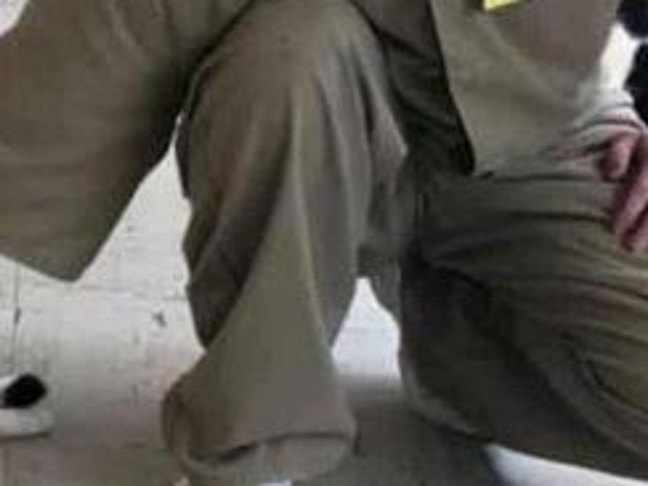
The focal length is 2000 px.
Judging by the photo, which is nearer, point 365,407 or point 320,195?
point 320,195

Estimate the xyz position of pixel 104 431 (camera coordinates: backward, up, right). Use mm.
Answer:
(-1880, -179, -207)

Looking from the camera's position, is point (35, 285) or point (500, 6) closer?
point (500, 6)

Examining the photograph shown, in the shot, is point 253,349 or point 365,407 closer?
point 253,349

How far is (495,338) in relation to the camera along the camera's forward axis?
70.6 inches

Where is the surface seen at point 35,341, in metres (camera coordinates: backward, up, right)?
(-2.04, -0.10, -0.30)

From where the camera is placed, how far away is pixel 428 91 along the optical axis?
1638mm

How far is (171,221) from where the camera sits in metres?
2.39

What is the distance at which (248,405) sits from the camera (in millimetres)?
1596

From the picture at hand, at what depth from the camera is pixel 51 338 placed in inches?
80.7

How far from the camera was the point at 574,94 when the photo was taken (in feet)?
5.43

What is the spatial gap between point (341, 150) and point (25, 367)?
56 centimetres

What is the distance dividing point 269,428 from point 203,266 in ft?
0.46

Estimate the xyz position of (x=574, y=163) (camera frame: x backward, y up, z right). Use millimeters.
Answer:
(-1687, 66, 207)

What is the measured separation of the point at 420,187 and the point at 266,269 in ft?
0.69

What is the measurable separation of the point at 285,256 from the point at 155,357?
0.51 m

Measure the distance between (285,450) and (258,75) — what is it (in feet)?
1.02

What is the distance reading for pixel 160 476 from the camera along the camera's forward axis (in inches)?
71.3

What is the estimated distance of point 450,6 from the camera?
1.57 m

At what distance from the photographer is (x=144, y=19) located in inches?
60.8

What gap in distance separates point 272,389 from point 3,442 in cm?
37
